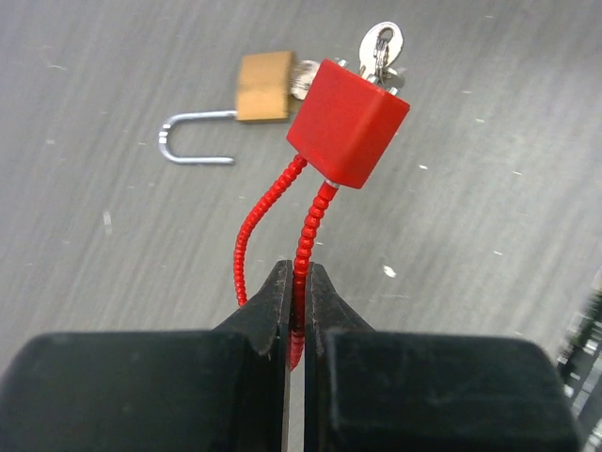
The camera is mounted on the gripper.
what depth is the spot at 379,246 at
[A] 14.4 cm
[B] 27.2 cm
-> [B]
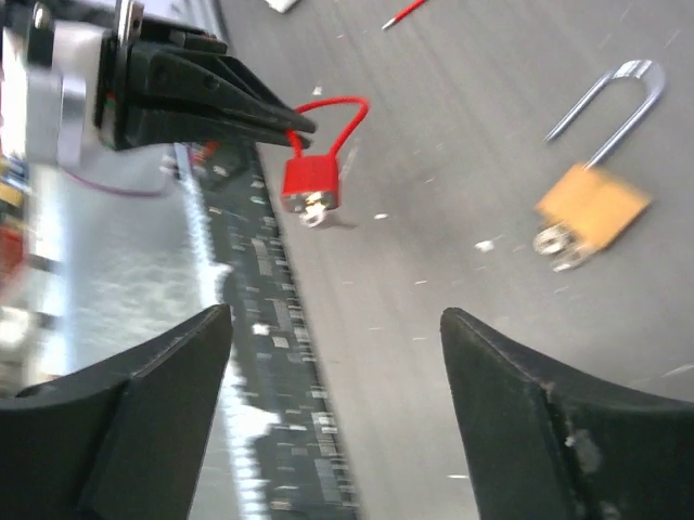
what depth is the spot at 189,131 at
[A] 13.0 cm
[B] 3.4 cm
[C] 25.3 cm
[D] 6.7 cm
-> [C]
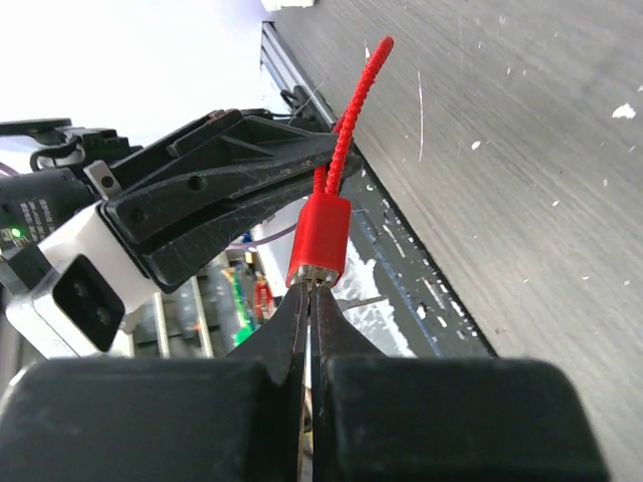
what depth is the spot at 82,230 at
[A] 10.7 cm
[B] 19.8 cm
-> [B]
